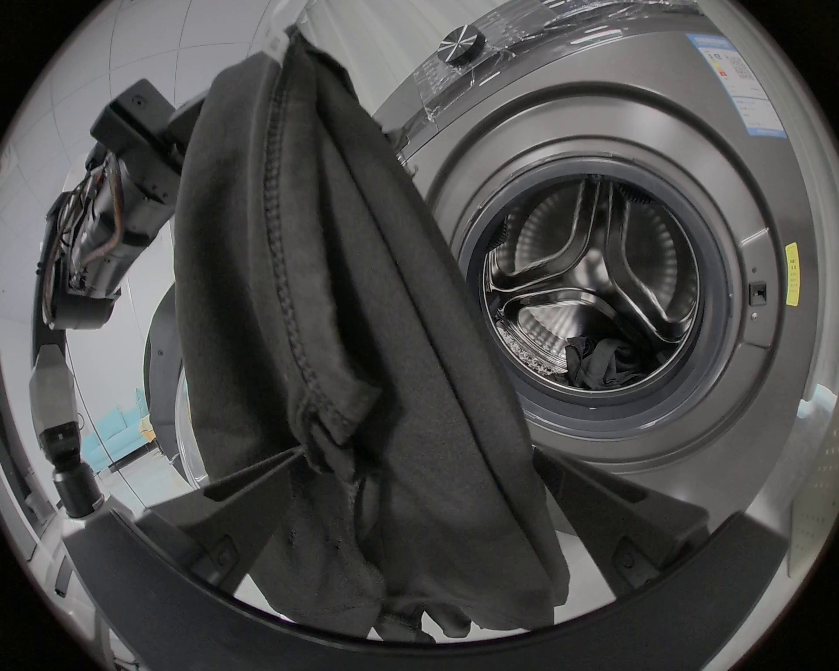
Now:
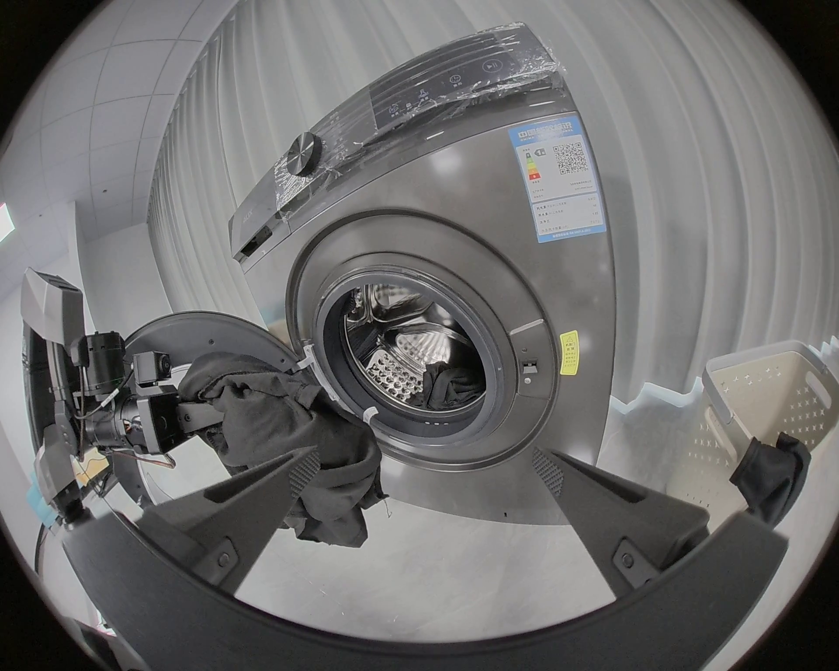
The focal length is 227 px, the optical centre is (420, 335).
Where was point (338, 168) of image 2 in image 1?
[513, 48]
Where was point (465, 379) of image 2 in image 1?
[627, 353]
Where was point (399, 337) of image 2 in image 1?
[522, 312]
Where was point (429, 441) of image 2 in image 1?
[596, 428]
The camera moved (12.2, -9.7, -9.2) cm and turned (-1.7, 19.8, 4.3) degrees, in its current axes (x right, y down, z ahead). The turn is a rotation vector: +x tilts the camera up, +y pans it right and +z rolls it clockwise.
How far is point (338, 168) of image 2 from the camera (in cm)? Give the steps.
Same point in image 1: (513, 48)
Lens distortion: too large to triangulate
Depth by eye: about 21.9 cm
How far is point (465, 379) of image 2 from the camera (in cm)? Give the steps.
Same point in image 1: (627, 353)
Lens distortion: too large to triangulate
Depth by eye: about 48.0 cm
